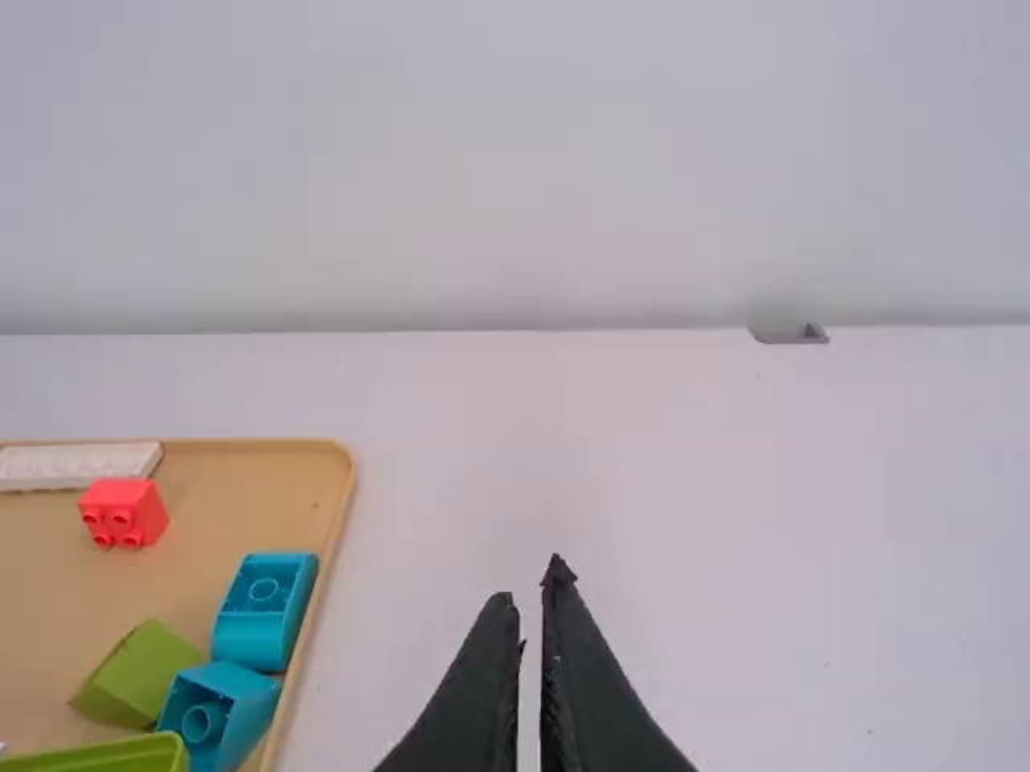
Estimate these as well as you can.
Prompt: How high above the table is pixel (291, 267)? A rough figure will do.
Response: Approximately 2 inches

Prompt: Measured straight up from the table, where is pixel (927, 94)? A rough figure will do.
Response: Approximately 8 inches

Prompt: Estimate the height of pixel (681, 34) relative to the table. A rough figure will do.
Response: Approximately 9 inches

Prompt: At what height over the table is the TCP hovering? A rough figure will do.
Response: Approximately 7 inches

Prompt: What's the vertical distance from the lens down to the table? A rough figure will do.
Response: Approximately 11 inches

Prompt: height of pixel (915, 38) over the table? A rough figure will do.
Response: Approximately 9 inches

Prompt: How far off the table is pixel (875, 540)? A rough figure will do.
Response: Approximately 0 inches

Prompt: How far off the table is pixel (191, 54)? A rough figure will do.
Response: Approximately 9 inches

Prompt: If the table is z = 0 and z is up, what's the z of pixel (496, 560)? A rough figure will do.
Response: Approximately 0 inches

